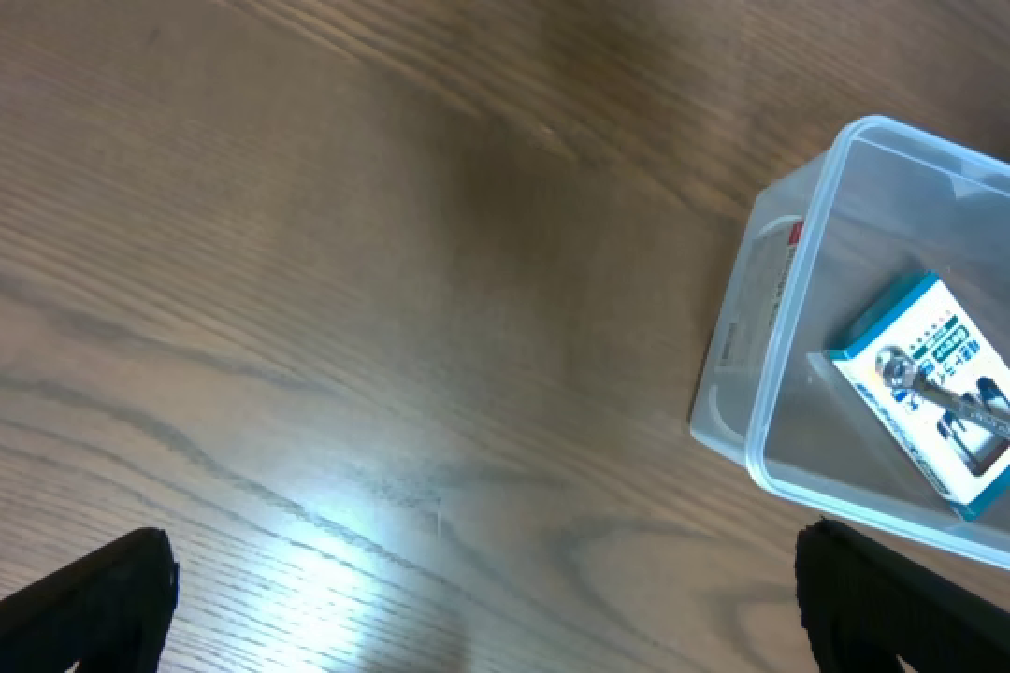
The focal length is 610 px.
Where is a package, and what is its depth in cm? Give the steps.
Position in the image: (969, 460)
Edges: (893, 434), (996, 353)
Size in pixels = √((996 - 893)² + (434 - 353)²) = 131 px
Physical size ≈ 7.7 cm
Distance = focal length · physical size / size in pixels = 610 · 7.7 / 131 = 35.9 cm
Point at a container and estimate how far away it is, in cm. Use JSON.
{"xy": [902, 204], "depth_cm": 36.8}
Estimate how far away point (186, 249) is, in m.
0.338
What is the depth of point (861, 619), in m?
0.080
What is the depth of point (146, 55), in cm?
33.7
